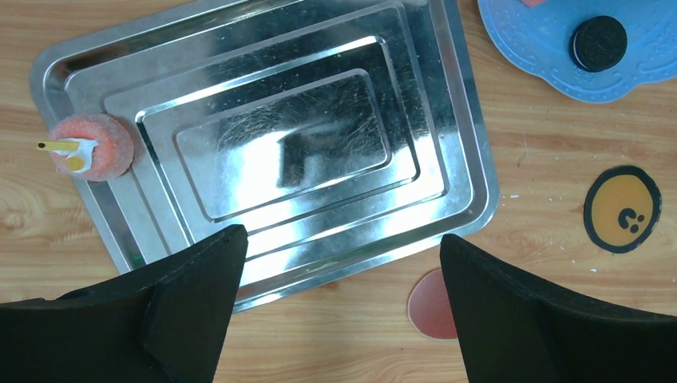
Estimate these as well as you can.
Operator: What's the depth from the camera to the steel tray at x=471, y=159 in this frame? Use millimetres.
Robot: About 318 millimeters
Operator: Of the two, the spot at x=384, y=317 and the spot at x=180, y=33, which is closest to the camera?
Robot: The spot at x=180, y=33
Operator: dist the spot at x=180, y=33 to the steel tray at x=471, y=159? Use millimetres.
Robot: About 272 millimeters
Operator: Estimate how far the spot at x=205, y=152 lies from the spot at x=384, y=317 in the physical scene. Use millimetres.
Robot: About 232 millimeters
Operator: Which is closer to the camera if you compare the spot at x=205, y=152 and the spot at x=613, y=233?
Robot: The spot at x=205, y=152
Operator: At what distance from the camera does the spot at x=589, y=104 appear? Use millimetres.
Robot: About 322 millimeters
